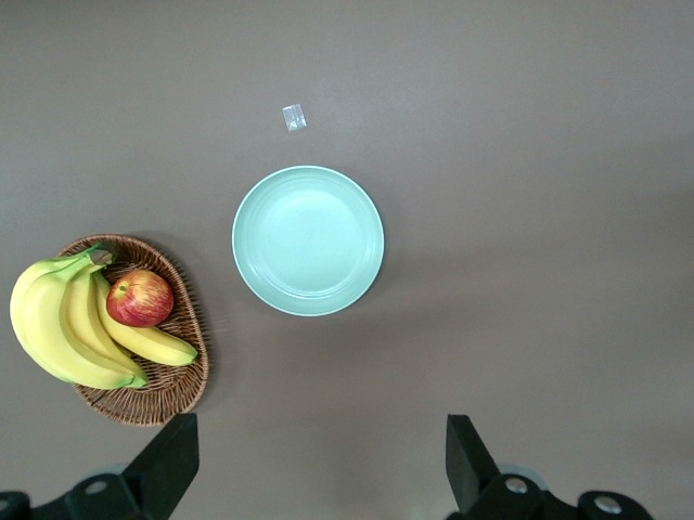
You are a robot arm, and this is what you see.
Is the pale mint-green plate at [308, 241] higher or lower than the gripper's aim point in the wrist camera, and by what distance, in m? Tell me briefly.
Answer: About 0.059 m up.
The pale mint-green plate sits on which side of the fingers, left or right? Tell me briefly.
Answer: Confirmed: left.
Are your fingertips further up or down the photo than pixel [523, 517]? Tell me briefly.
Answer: The fingertips are further up in the photo.
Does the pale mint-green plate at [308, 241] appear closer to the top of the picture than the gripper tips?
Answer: Yes.
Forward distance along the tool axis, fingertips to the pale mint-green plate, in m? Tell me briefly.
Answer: Approximately 0.407 m.
